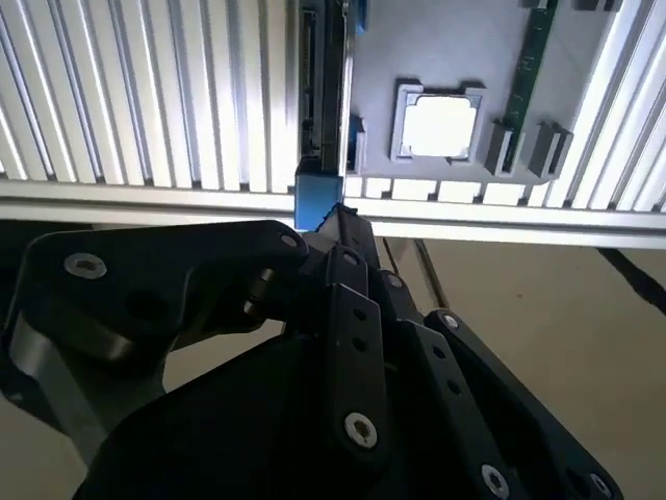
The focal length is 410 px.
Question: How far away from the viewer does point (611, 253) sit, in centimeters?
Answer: ~85.6 centimeters

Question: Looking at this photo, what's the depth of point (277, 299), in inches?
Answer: ~4.3 inches

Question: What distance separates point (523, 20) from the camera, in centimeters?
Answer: ~27.3 centimeters

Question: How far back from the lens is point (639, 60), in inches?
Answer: ~11.4 inches

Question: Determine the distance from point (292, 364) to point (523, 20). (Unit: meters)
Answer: ~0.294 meters

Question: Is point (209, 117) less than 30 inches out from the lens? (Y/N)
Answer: Y

